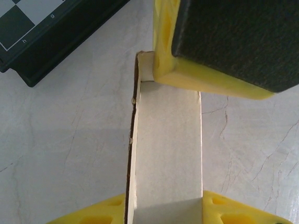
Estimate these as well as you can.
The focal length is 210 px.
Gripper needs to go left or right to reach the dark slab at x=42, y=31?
Left, no doubt.
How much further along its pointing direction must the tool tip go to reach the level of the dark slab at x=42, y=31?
16.8 cm in the pointing direction.
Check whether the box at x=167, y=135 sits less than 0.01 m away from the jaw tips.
no
